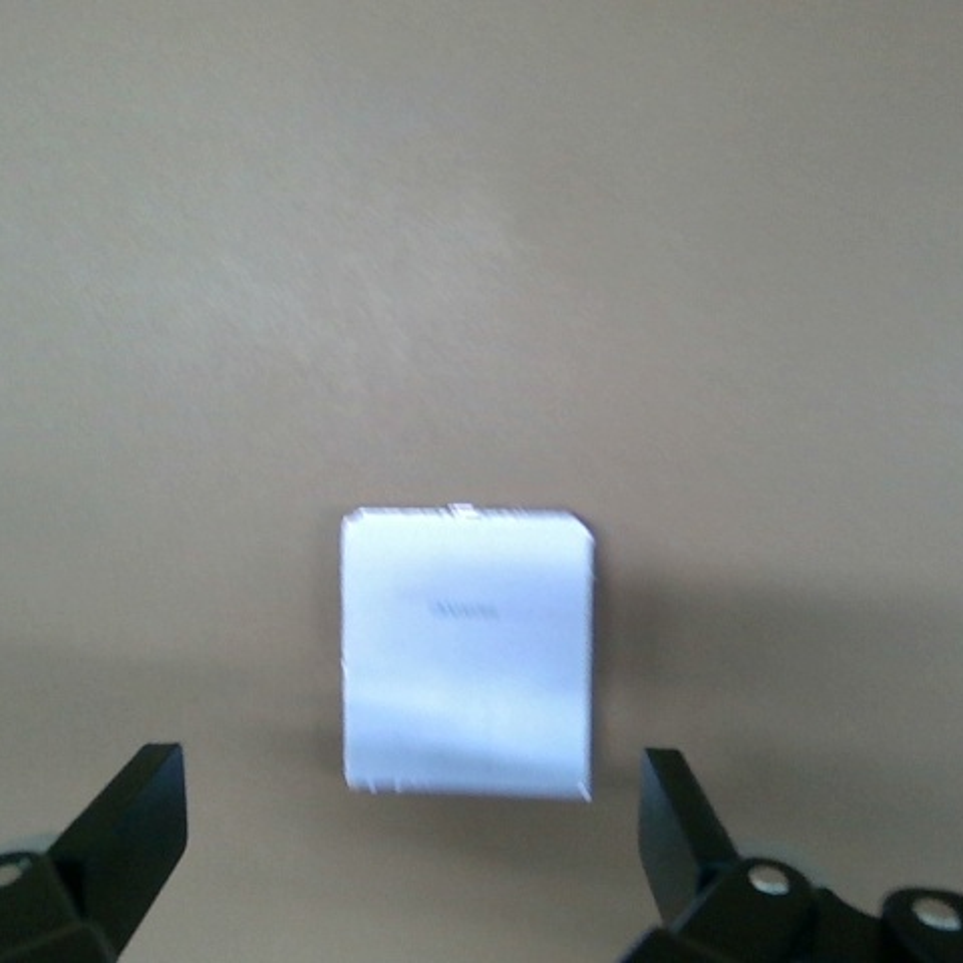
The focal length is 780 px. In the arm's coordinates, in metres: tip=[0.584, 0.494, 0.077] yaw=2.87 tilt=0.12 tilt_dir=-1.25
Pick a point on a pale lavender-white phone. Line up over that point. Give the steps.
Pale lavender-white phone: at (468, 653)
Going straight down, the gripper lands at: (448, 678)
Gap right in the picture ≈ 0.006 m
Gap up in the picture ≈ 0.008 m
Picture right, in the arm's axes = (cos(yaw), sin(yaw)) = (cos(2.87), sin(2.87)) = (-0.963, 0.268)
Picture up, in the arm's axes = (-sin(yaw), cos(yaw)) = (-0.268, -0.963)
Move = gap right × picture right + gap up × picture up = 0.006 × (-0.963, 0.268) + 0.008 × (-0.268, -0.963) = (-0.008, -0.006) m
Goal = tip + move = (0.584, 0.494) + (-0.008, -0.006) = (0.576, 0.488) m
Distance to move = √((-0.008)² + (-0.006)²) = 0.010 m
Lined up already (within 0.02 m)? 0.010 < 0.02, so yes
